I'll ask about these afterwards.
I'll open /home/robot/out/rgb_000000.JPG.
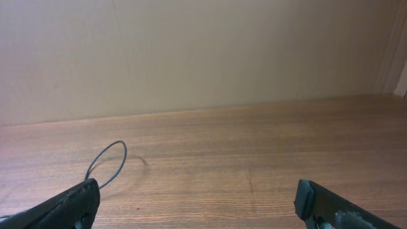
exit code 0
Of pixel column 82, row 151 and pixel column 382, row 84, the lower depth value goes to pixel column 82, row 151.
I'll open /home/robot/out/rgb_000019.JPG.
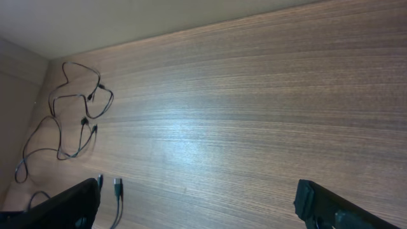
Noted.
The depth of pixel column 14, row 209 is 66.6 centimeters.
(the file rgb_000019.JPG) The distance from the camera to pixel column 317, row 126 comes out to 33.0 centimeters.
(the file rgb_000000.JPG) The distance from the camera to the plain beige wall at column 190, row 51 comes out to 57.1 centimeters.
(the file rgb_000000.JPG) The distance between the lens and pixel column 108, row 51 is 57.4 centimeters.
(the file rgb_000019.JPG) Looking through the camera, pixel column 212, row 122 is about 41.8 centimeters away.
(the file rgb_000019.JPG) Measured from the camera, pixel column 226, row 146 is 39.2 centimeters away.
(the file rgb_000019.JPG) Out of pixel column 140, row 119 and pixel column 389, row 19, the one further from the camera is pixel column 140, row 119.
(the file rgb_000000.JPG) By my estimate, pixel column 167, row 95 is 62.8 centimeters from the camera.
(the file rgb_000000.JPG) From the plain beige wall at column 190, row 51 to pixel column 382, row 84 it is 57.0 centimeters.
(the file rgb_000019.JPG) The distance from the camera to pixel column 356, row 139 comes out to 30.1 centimeters.
